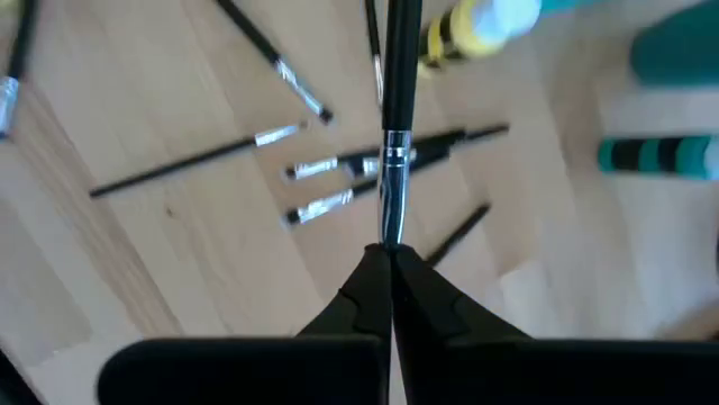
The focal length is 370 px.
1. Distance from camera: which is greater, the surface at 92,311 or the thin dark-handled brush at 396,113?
the surface at 92,311
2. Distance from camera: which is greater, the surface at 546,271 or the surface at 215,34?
the surface at 546,271
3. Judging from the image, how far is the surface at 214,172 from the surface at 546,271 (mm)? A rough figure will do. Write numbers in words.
two hundred eighty-seven millimetres
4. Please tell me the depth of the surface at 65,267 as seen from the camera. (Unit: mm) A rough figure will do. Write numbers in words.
two hundred twenty-seven millimetres
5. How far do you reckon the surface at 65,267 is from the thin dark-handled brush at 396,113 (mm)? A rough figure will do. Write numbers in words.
two hundred forty-two millimetres
